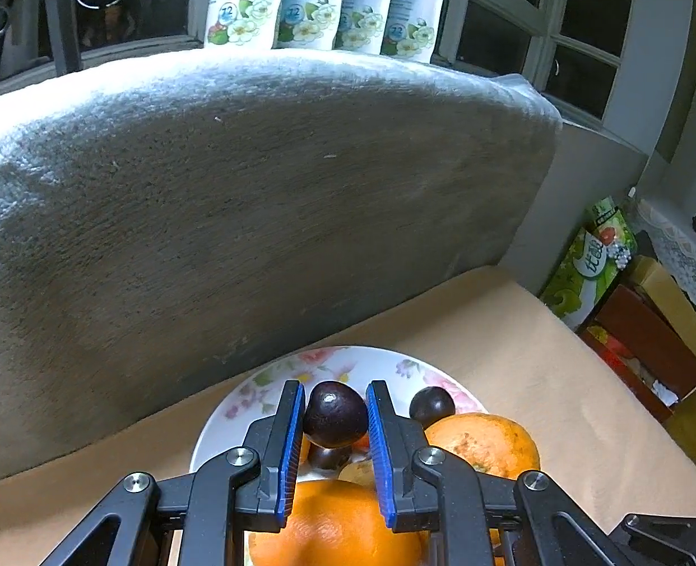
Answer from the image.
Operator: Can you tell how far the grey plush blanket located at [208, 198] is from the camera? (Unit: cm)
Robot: 12.2 cm.
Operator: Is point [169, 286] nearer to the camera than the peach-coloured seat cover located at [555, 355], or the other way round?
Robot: Point [169, 286].
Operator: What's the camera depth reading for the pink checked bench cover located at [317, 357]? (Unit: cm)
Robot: I can't see the pink checked bench cover here.
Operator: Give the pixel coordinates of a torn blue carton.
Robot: I can't answer that: there isn't a torn blue carton in the photo.
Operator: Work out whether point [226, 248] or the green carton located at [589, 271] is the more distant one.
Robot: The green carton located at [589, 271].
